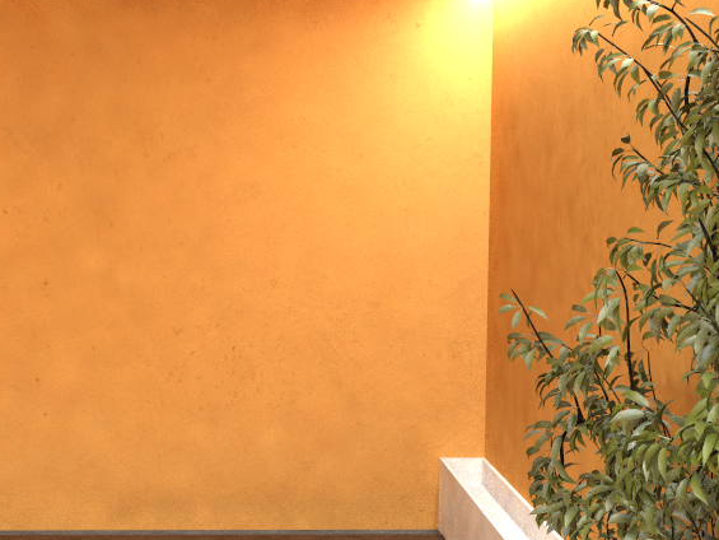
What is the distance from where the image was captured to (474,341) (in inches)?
247

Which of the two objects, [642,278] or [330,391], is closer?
[642,278]

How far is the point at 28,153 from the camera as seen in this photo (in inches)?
233

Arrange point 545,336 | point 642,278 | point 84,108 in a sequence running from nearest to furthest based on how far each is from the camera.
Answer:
point 545,336 < point 642,278 < point 84,108

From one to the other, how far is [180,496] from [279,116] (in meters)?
2.13

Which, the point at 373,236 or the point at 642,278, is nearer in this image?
the point at 642,278

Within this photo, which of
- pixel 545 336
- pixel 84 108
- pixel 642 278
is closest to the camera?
pixel 545 336

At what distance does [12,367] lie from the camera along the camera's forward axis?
5984mm

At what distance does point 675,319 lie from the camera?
111 inches

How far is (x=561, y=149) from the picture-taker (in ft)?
16.1

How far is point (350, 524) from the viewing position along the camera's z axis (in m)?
6.26

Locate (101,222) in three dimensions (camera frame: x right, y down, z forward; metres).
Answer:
(-1.39, -0.26, 5.99)

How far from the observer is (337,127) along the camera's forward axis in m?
6.10

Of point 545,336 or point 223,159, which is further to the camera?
point 223,159

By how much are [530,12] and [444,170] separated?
1.09 meters

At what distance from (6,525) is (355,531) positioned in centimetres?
190

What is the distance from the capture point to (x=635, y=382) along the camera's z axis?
3.23 m

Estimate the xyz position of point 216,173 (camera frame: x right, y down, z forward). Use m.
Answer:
(-0.77, -0.52, 6.04)

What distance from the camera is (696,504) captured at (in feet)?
9.68

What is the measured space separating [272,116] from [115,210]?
99 cm

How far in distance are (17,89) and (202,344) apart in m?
1.69

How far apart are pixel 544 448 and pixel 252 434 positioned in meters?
1.74

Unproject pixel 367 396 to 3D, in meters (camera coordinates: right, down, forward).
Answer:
(0.04, 0.69, 6.22)
